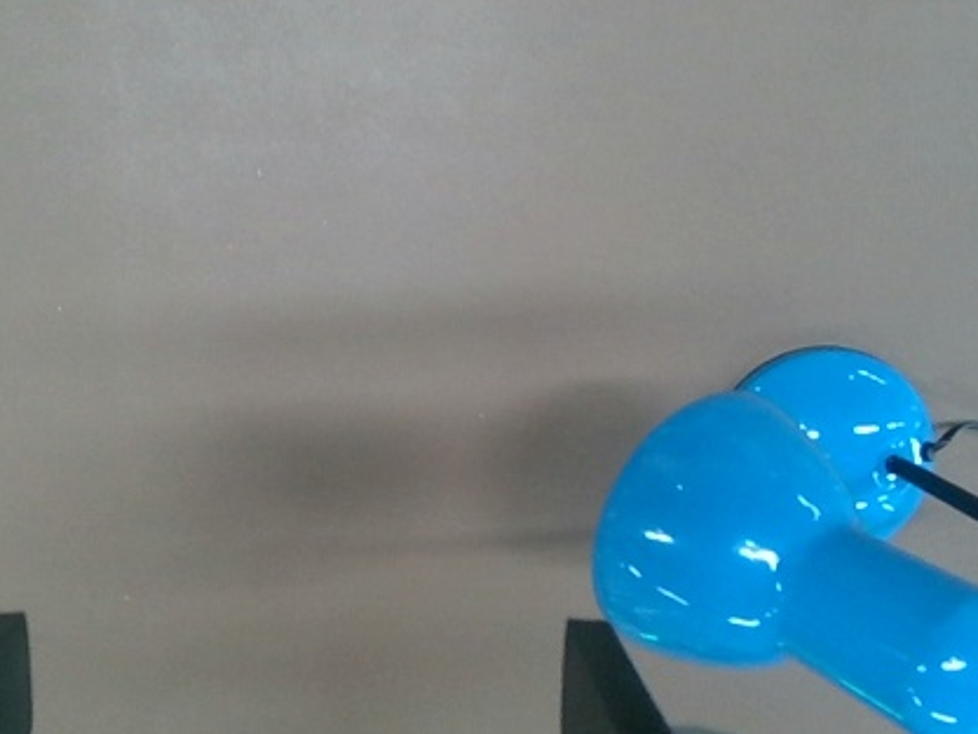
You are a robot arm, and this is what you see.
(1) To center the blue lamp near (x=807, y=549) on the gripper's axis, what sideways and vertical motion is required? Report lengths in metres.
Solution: It's 0.170 metres right and 0.045 metres down.
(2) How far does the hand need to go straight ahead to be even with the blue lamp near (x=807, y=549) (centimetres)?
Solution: 15.4 centimetres from the fingertips.
